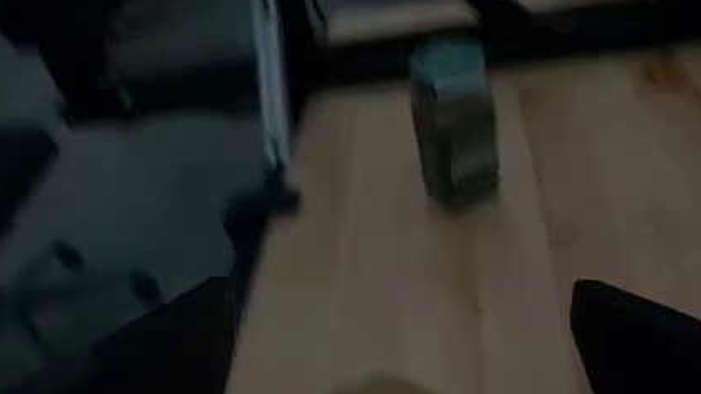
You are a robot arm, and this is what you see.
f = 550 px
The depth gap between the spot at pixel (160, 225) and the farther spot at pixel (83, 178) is 0.3m.
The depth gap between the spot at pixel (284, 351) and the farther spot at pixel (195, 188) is 1.6m.
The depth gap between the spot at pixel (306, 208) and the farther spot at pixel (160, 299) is 1.1m.
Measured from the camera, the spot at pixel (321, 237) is 0.4m away.
